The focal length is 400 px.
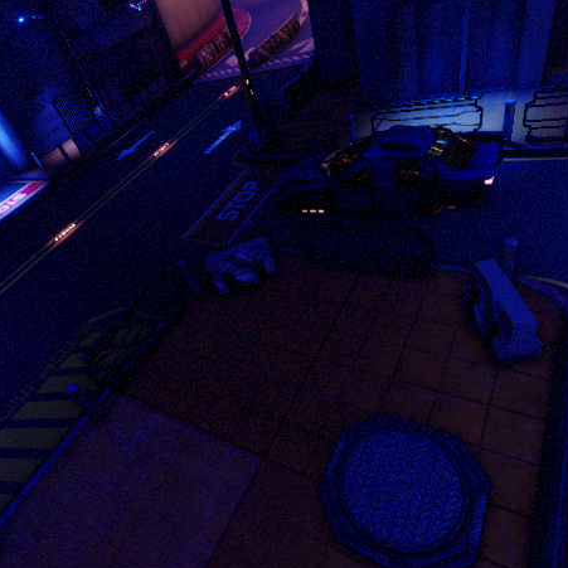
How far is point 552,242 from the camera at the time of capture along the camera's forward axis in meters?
8.63

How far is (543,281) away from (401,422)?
4002mm

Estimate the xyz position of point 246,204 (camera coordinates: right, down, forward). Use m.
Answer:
(-1.26, -2.49, 12.83)

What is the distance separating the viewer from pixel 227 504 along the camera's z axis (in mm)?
5934

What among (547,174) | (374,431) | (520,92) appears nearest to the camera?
(374,431)

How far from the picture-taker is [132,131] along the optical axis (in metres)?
22.0

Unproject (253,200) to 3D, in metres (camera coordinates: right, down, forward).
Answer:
(-1.03, -2.62, 12.88)

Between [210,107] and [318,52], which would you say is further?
[210,107]

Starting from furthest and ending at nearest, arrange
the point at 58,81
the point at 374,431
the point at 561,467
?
the point at 58,81 → the point at 374,431 → the point at 561,467

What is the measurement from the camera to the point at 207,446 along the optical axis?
6716 mm

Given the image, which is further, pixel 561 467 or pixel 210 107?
pixel 210 107

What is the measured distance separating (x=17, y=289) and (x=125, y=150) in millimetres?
10157

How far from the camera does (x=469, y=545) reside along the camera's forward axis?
4990 millimetres

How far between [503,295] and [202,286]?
639cm

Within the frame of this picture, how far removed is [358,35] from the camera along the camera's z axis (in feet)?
46.2

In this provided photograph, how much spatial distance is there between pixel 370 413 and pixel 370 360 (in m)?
1.03

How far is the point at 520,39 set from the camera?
12.5m

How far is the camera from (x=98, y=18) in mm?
21710

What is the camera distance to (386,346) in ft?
24.4

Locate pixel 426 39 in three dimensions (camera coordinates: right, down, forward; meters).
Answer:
(4.30, -7.54, 13.42)

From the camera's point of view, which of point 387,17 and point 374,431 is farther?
point 387,17

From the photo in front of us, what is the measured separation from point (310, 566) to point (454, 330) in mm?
4434

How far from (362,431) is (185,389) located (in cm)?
346
